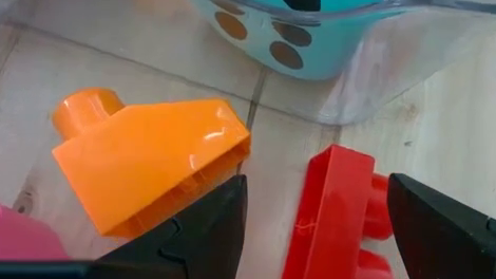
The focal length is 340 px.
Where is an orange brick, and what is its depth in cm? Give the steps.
Location: (150, 159)
Edges: (71, 186), (211, 99)
Size in the image = √((211 - 71)² + (186 - 99)²) = 165 px
True size ≈ 5.8 cm
Distance from the camera = focal length × true size / size in the image = 340 × 5.8 / 165 = 12.0 cm
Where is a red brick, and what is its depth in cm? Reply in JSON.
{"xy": [335, 236], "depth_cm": 12.3}
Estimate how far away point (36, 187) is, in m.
0.145
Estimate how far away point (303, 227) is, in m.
0.136
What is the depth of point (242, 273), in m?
0.144
